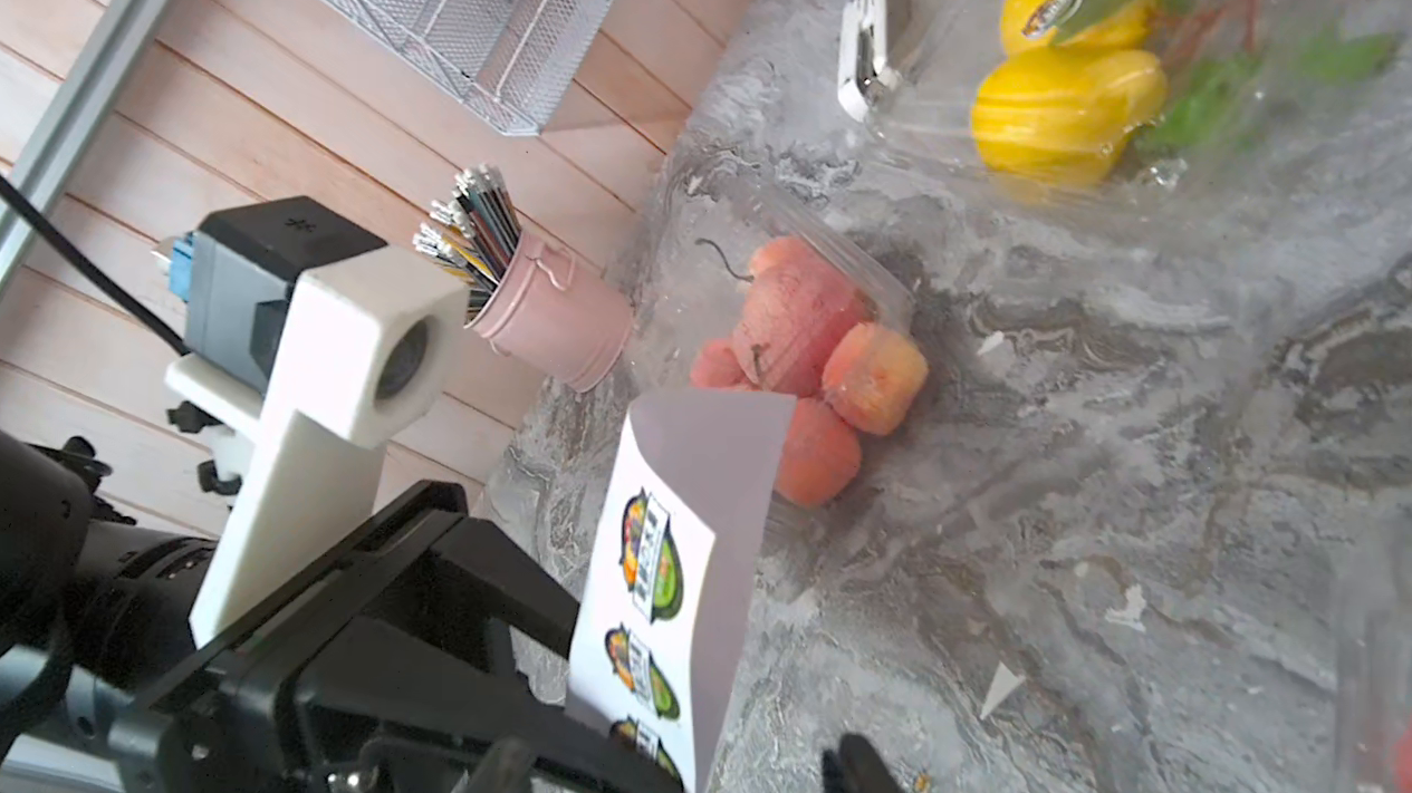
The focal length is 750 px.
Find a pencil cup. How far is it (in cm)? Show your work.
Location: (551, 320)
Endpoints: (501, 284), (620, 350)
Size in the image = sqrt((620 - 501)**2 + (350 - 284)**2) = 136 px
True size ~ 11.0 cm
Depth = focal length * true size / size in the image = 750 * 11.0 / 136 = 60.7 cm
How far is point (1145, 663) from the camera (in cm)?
22.4
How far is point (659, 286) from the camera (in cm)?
63.7
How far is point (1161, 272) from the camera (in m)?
0.276
